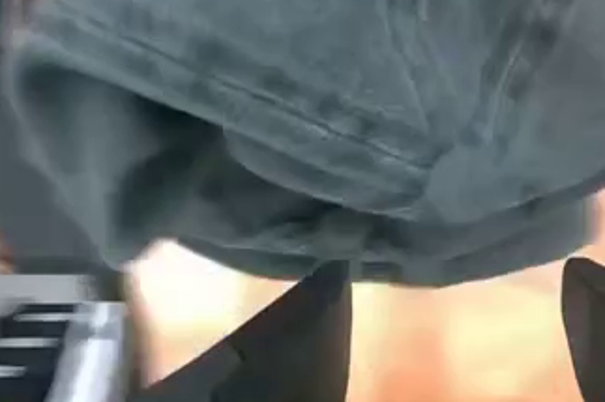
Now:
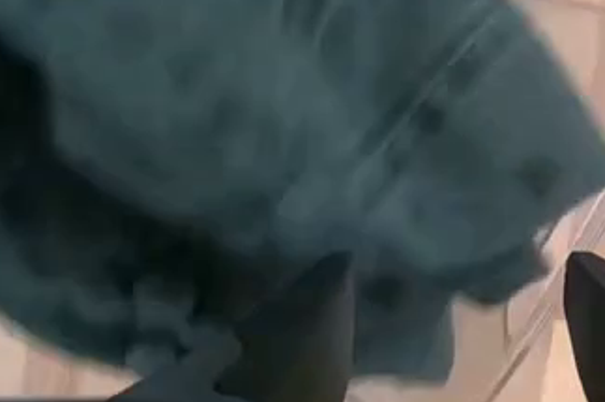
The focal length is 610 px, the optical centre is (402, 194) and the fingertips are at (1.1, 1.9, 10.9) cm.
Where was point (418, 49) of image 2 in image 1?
out of view
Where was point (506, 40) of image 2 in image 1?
out of view
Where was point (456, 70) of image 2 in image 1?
out of view
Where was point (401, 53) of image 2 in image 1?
out of view
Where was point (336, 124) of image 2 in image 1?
[457, 81]
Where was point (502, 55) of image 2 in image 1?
out of view
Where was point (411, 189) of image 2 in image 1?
[538, 113]
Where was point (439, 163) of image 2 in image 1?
[559, 79]
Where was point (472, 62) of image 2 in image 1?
out of view
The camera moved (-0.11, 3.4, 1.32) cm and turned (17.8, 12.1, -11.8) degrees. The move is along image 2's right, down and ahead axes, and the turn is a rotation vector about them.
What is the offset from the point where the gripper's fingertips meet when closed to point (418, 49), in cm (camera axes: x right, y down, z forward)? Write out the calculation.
Same point in image 1: out of view, so can't triangulate
Depth ≈ 14.4 cm
Right of the camera = (x - centre x) * depth / focal length = (418 - 402) * 14.4 / 610 = 0.4 cm
Down from the camera = (y - centre y) * depth / focal length = (49 - 194) * 14.4 / 610 = -3.4 cm
Offset = (right, down, depth) - fingertips = (0.4, -3.4, 14.4) - (1.1, 1.9, 10.9) = (-0.7, -5.3, 3.5) cm
Would closing now pinch that exact spot? no
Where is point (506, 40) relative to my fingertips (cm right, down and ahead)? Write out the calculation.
Same point in image 1: out of view, so can't triangulate
Depth ≈ 14.4 cm
Right of the camera = (x - centre x) * depth / focal length = (506 - 402) * 14.4 / 610 = 2.5 cm
Down from the camera = (y - centre y) * depth / focal length = (40 - 194) * 14.4 / 610 = -3.6 cm
Offset = (right, down, depth) - fingertips = (2.5, -3.6, 14.4) - (1.1, 1.9, 10.9) = (1.4, -5.5, 3.5) cm
Would closing now pinch that exact spot? no
